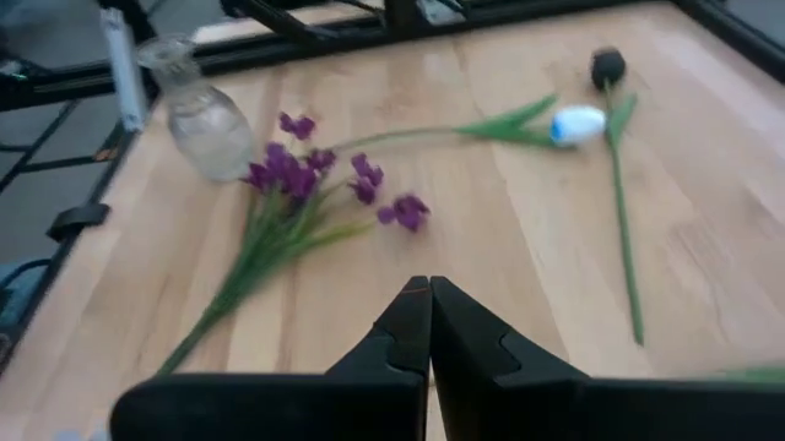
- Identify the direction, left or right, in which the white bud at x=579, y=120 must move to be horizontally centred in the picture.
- left
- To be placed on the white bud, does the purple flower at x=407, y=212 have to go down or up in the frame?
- up
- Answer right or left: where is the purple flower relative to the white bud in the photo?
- left
